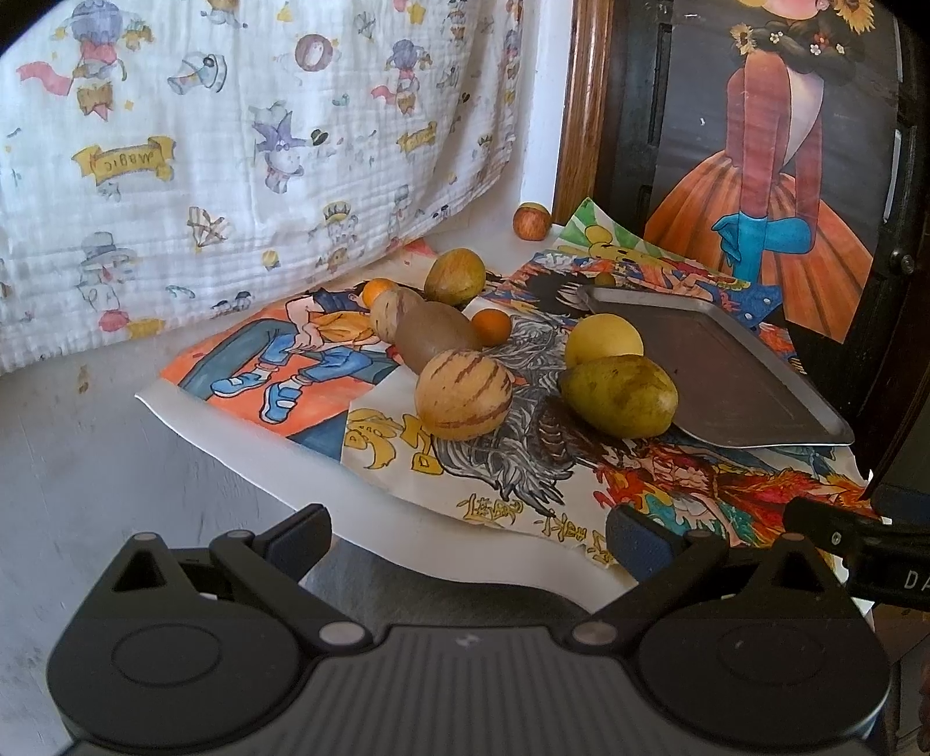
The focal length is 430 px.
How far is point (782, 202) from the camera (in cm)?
70.7
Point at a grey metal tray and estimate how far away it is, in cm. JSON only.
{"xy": [741, 397], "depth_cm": 32.0}
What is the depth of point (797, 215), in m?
0.702
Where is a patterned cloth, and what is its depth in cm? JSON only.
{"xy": [198, 159], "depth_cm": 21.2}
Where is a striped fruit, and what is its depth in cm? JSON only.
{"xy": [463, 389], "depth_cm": 21.9}
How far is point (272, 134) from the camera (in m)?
0.254
